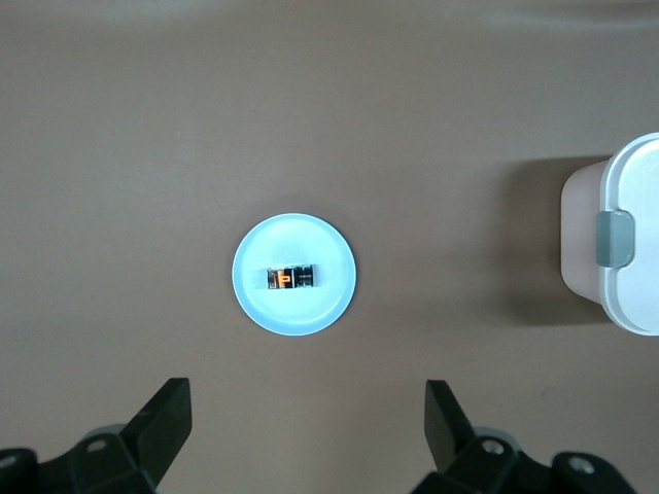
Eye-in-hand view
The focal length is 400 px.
The z-distance from the camera to the spot at (270, 43) is 588 mm.
In this image, the depth of the spot at (290, 187) is roughly 607 mm.
In this image, the depth of the spot at (611, 178) is roughly 456 mm.
The real-world distance between the spot at (515, 454) and the spot at (270, 43) is approximately 621 mm.
Seen from the camera, the spot at (270, 218) lies at a depth of 599 mm.
